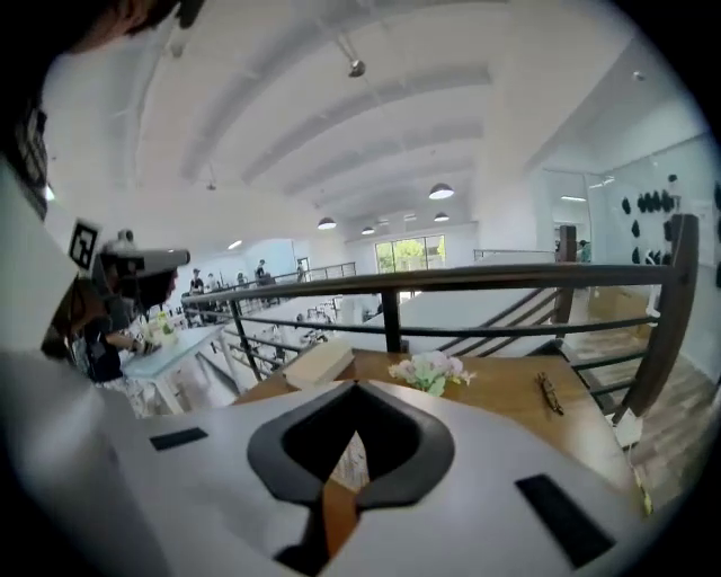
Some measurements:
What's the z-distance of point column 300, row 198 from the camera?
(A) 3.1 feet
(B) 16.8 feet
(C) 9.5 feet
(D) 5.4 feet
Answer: B
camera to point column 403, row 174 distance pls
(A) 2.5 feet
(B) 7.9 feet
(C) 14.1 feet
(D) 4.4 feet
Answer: C
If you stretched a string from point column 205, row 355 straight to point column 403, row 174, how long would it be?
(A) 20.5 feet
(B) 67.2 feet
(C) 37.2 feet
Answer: A
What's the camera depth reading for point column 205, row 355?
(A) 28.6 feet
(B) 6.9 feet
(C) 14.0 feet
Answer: B
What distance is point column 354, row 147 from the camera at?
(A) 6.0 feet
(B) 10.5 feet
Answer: B
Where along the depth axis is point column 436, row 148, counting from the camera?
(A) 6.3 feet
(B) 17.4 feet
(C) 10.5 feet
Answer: C
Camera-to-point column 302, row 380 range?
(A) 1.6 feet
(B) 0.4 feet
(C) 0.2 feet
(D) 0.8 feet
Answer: A
